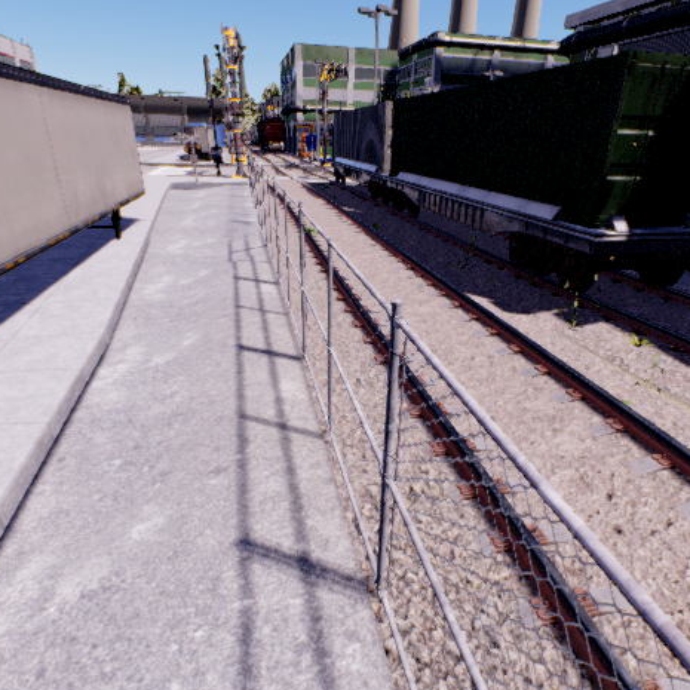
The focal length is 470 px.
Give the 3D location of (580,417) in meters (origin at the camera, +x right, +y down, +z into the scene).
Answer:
(2.72, 0.85, 5.32)

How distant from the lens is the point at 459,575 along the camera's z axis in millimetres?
3320

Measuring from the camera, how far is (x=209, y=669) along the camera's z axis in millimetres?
2846

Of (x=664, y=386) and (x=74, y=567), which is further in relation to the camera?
(x=664, y=386)

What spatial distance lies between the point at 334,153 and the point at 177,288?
892 inches

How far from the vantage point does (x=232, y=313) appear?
29.4 feet

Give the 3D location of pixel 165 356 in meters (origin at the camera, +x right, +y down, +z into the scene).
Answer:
(-2.94, 0.22, 7.92)

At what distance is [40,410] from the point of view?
5434 millimetres

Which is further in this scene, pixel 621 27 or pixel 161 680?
pixel 621 27

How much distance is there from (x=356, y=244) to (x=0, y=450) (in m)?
11.0

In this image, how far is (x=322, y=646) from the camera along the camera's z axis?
2.98 m

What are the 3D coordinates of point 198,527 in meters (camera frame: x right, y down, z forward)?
(-1.24, 1.56, 3.97)

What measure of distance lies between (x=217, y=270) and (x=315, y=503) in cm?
924

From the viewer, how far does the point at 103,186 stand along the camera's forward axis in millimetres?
12518

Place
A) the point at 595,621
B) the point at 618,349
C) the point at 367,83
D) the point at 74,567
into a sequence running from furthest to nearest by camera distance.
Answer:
the point at 367,83, the point at 618,349, the point at 74,567, the point at 595,621

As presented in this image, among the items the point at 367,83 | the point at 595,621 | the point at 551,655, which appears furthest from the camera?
the point at 367,83

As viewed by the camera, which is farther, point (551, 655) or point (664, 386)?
point (664, 386)

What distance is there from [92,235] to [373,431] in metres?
13.2

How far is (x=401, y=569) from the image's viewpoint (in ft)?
11.3

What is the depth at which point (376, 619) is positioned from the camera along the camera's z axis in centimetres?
311

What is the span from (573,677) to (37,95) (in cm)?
1152

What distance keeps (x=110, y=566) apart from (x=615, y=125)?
9.23 m

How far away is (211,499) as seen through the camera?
4292mm
